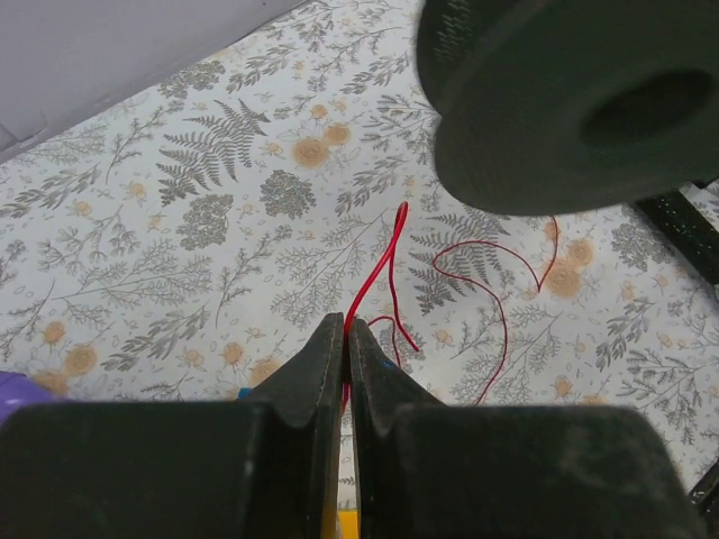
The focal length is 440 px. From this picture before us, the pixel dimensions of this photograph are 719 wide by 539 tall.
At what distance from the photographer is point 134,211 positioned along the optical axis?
466 millimetres

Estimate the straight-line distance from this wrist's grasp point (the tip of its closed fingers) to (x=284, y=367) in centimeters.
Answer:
5.3

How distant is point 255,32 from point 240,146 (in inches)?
6.74

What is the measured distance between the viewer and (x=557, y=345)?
18.22 inches

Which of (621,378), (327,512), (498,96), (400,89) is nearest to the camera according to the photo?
(327,512)

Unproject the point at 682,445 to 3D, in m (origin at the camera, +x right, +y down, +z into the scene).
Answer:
(0.338, 0.175, 0.444)

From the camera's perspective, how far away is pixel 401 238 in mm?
484

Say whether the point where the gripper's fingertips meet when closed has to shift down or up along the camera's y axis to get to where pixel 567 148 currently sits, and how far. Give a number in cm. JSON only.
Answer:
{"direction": "up", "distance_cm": 8.0}

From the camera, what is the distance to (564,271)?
1.604 ft

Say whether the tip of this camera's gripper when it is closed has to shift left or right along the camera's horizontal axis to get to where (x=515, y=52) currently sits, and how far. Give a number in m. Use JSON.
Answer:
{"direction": "right", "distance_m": 0.063}

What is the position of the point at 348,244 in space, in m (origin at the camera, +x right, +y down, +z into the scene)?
(-0.002, -0.032, 0.476)

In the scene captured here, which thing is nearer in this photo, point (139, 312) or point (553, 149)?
point (553, 149)

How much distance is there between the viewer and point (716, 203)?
21.05 inches

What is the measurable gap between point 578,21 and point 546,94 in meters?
0.033

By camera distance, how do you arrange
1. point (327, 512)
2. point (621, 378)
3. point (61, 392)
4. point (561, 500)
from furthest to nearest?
point (621, 378), point (61, 392), point (327, 512), point (561, 500)

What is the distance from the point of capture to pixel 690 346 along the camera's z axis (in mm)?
476

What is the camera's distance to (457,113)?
0.640 ft

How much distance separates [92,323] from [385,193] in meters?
0.331

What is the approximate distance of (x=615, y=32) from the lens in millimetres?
155

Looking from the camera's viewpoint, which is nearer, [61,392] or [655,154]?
[655,154]

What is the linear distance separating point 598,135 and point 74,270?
0.465 meters

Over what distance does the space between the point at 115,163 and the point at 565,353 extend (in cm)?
52.7

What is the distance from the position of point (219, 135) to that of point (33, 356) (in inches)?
11.61

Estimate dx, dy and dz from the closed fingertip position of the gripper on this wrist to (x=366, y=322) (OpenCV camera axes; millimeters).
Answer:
(18, 32, 303)

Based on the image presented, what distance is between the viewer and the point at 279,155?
500 millimetres

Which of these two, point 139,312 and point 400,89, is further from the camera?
point 400,89

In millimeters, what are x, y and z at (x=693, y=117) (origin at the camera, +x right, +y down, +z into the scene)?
(158, -72, 200)
